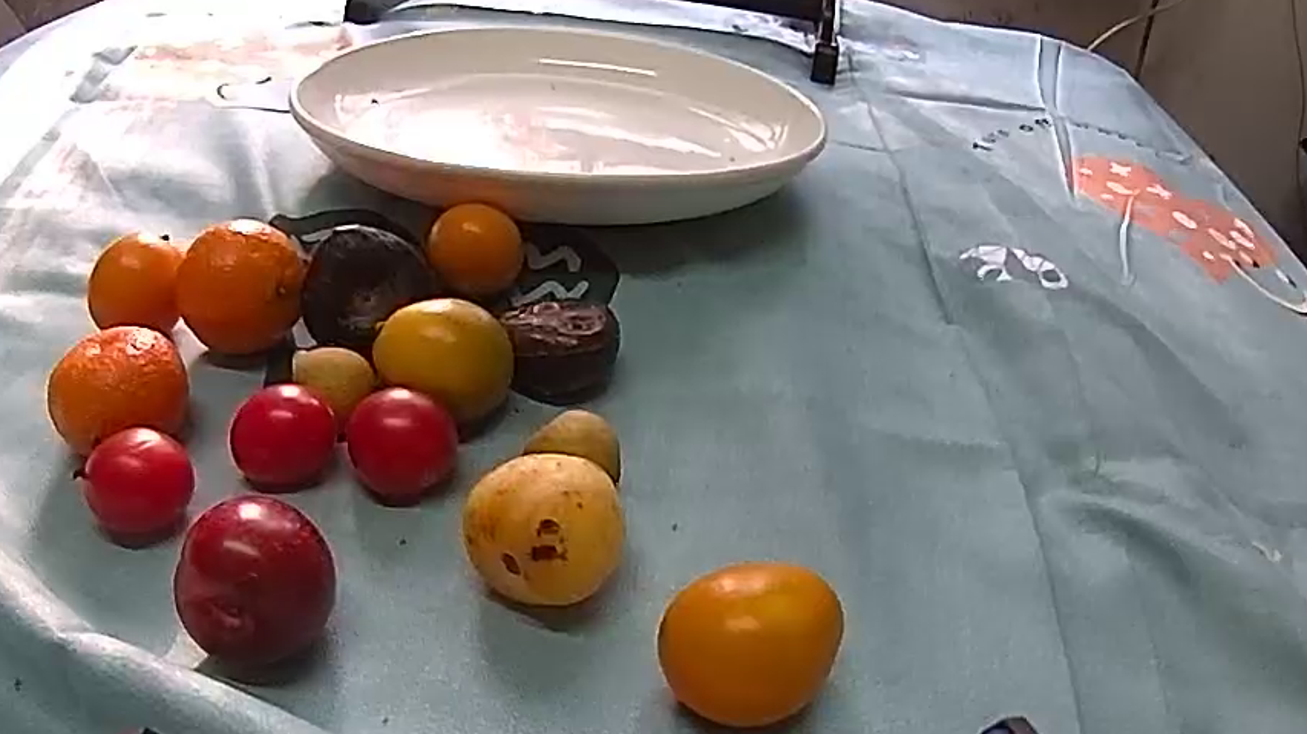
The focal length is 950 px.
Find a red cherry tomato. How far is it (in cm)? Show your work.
Position in the image: (400, 435)
Edge pixels: (345, 443), (457, 443)
Size in pixels = 457 - 345 = 112 px
True size: about 3.1 cm
Depth = focal length * true size / size in pixels = 950 * 3.1 / 112 = 26.3 cm
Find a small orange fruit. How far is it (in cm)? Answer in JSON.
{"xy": [118, 380], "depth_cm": 24.8}
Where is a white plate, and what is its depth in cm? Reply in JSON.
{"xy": [561, 124], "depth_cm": 47.1}
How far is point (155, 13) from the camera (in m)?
0.630
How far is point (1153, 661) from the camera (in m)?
0.221
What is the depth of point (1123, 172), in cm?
49.2
